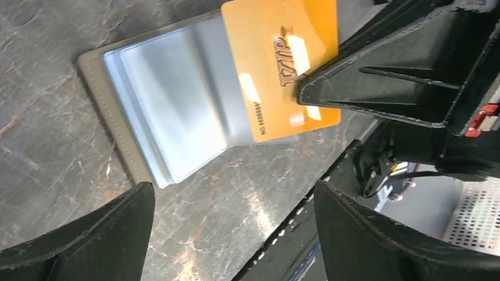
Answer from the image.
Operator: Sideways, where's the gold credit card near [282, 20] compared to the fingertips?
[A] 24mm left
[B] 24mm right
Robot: B
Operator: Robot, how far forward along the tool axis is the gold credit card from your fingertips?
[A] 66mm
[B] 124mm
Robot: A
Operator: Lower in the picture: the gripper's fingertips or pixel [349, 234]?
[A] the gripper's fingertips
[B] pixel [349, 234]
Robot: B
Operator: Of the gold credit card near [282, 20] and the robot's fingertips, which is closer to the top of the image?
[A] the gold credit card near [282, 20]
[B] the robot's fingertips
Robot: A
